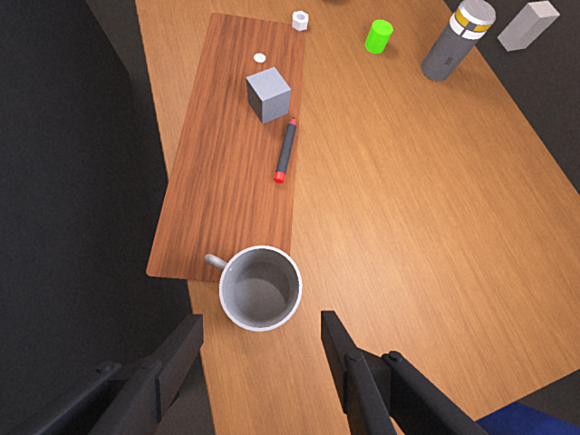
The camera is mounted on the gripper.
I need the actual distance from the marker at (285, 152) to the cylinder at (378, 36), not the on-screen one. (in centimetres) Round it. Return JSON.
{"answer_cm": 34}
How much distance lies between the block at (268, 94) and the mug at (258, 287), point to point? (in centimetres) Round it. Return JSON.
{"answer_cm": 31}
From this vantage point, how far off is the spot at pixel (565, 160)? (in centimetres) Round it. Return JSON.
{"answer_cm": 155}
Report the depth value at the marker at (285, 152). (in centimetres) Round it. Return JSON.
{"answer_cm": 42}
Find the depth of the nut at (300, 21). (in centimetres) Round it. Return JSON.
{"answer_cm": 52}
